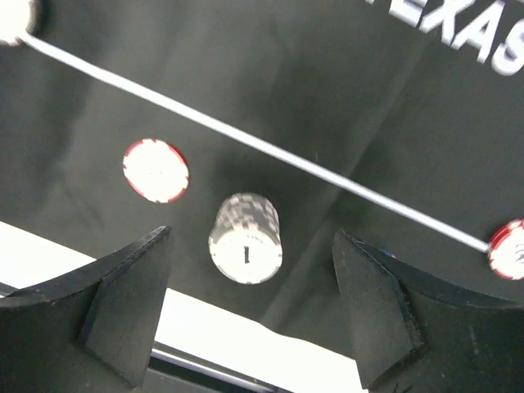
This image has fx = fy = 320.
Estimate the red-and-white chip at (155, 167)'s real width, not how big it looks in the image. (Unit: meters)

0.043

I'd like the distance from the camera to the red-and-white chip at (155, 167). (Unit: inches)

8.0

